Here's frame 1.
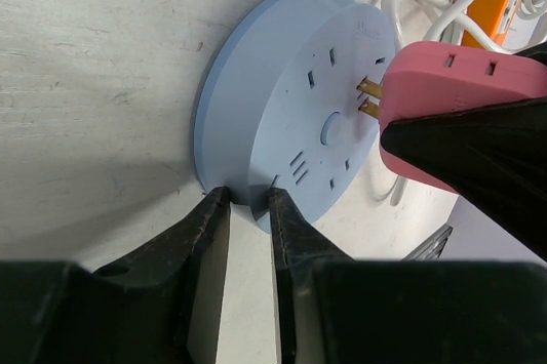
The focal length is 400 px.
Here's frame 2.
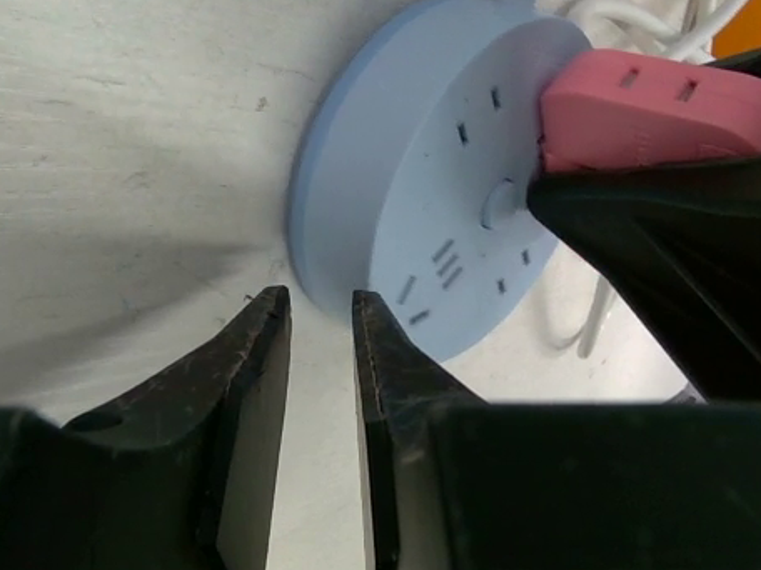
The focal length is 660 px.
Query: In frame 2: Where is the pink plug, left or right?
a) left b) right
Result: b)
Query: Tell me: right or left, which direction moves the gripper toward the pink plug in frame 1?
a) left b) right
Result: b)
